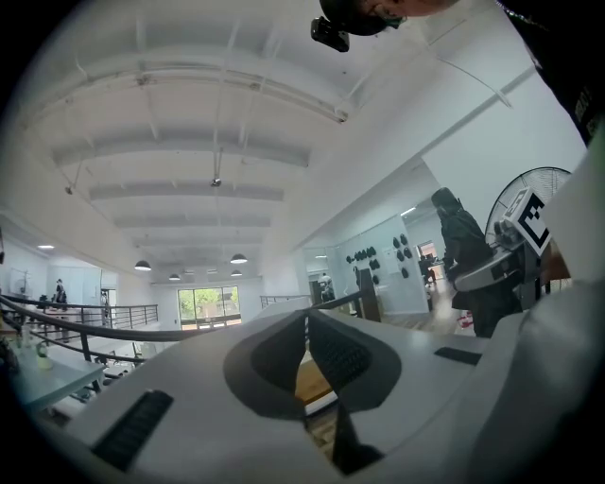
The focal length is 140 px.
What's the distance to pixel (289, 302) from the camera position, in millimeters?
About 2613 mm.
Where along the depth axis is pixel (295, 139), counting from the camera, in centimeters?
About 218.9 cm.
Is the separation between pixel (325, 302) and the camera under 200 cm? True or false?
True.
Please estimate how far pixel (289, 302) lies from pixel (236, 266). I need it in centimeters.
About 421.3 cm.
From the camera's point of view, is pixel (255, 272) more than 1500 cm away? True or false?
False.
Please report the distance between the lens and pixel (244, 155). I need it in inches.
About 81.7 in.
